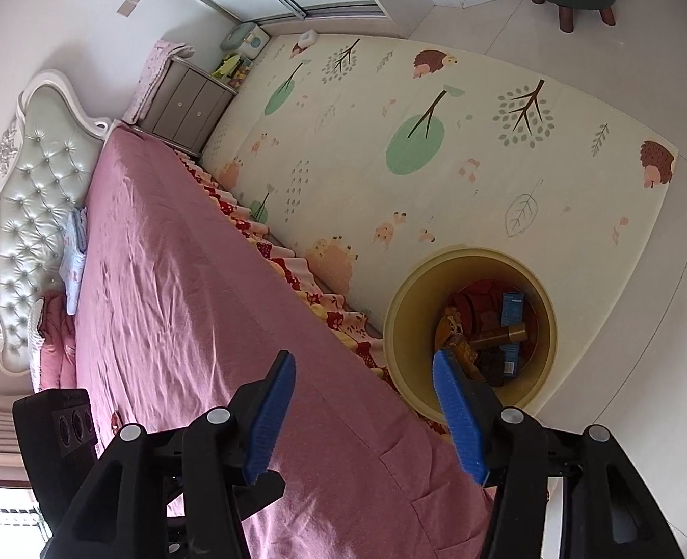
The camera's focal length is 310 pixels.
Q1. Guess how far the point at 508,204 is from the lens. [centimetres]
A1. approx. 66.9 centimetres

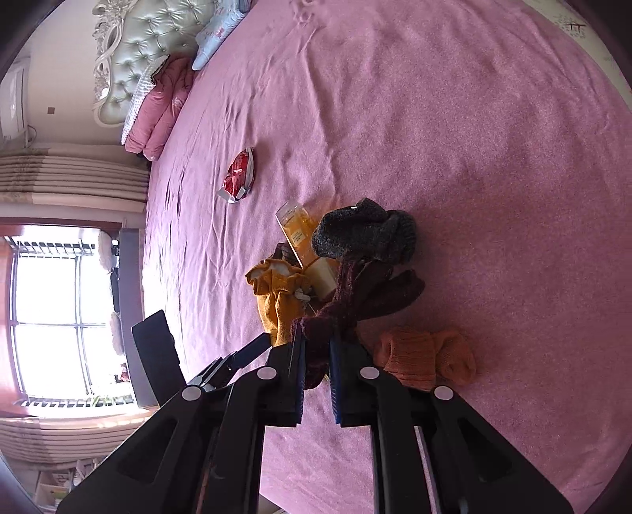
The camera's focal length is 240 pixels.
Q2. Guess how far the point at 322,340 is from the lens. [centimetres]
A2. approx. 11.6 centimetres

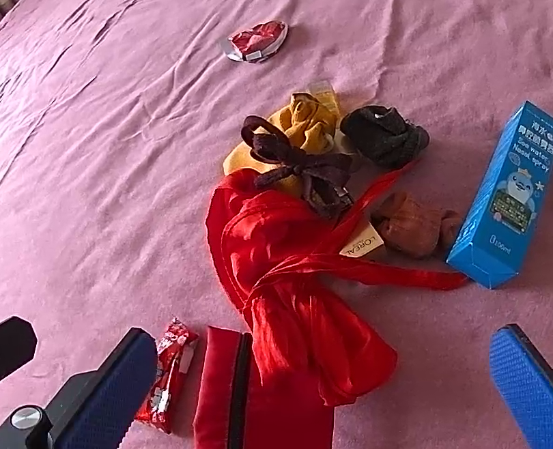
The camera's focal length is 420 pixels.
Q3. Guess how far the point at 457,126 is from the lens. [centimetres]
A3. approx. 40.4 centimetres

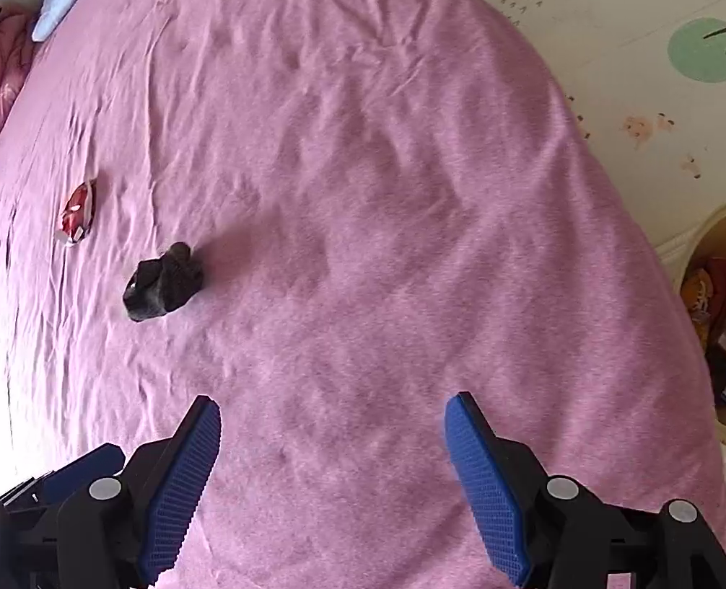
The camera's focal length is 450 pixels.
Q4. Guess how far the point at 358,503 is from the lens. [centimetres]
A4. approx. 27.2 centimetres

